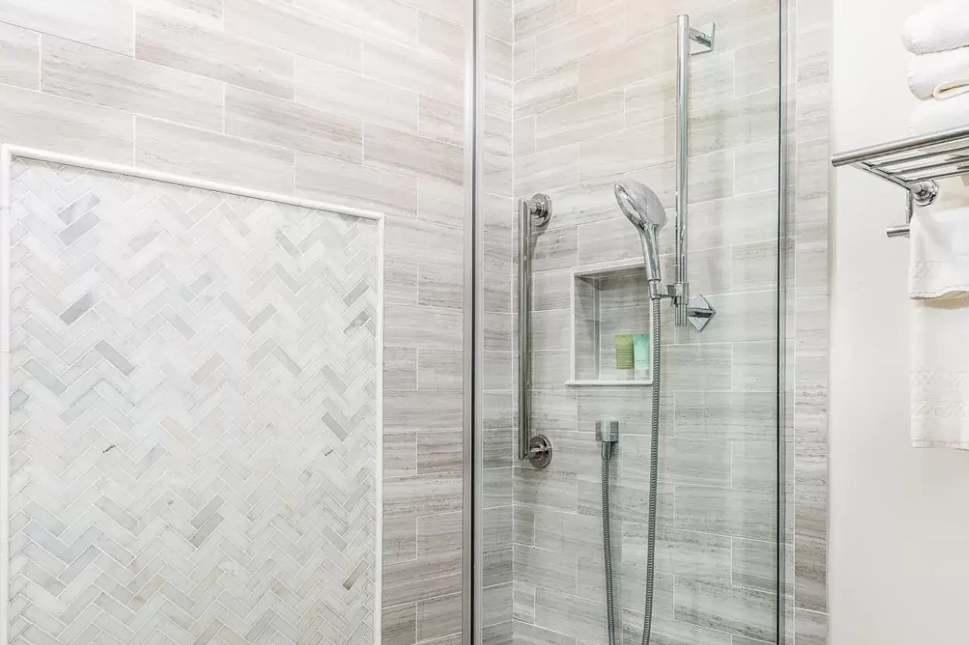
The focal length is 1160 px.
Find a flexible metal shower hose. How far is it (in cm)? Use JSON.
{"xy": [651, 518], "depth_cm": 249.2}
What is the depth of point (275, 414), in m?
2.061
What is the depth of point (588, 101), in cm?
240.0
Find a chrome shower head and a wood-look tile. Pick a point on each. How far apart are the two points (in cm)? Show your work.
Chrome shower head: at (643, 221), depth ≈ 246.2 cm
Wood-look tile: at (129, 84), depth ≈ 202.1 cm
Offset in the image plane ≈ 94.8 cm
Depth offset = 246.2 − 202.1 = 44.1 cm
Distance = √(offset in the image plane² + depth offset²) = √(94.8² + 44.1²) = 104.6 cm
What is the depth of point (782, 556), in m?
2.993
